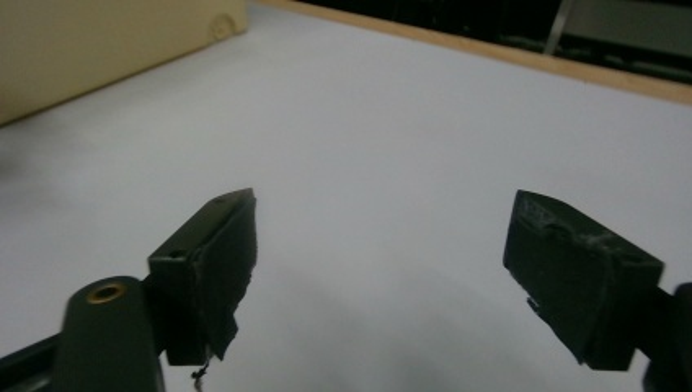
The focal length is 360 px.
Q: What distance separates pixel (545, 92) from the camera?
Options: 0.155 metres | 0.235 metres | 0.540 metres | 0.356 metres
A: 0.356 metres
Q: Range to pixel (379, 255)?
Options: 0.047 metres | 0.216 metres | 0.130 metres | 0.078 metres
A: 0.216 metres
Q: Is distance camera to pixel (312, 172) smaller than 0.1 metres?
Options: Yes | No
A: No
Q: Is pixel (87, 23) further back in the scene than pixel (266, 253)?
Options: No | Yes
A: Yes
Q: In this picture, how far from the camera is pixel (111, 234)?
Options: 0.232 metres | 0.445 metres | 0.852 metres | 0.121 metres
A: 0.232 metres
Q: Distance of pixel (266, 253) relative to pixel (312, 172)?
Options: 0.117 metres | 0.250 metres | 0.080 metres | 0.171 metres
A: 0.080 metres
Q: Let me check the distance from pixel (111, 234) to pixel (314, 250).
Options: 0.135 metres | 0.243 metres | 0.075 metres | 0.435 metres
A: 0.135 metres
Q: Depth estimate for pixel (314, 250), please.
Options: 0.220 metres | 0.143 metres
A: 0.220 metres
